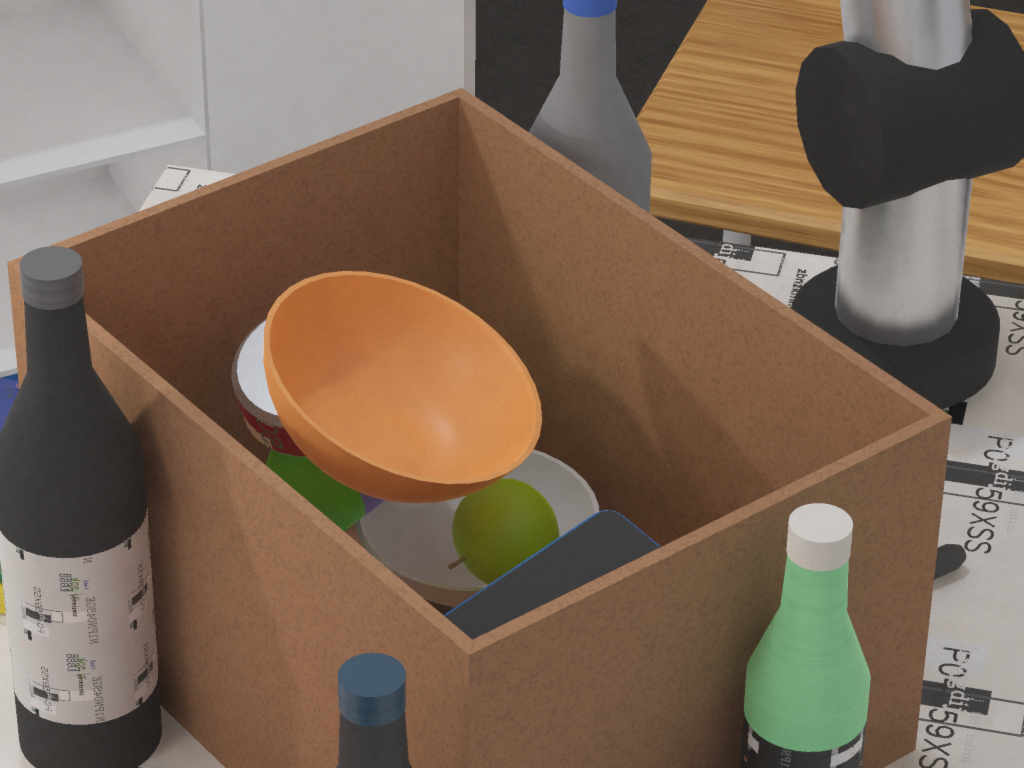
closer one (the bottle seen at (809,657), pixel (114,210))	the bottle seen at (809,657)
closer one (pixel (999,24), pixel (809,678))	pixel (809,678)
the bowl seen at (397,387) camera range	5.8 feet
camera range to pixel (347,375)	5.8 feet
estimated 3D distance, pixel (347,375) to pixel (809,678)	1.1 feet
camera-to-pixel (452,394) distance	5.8 feet
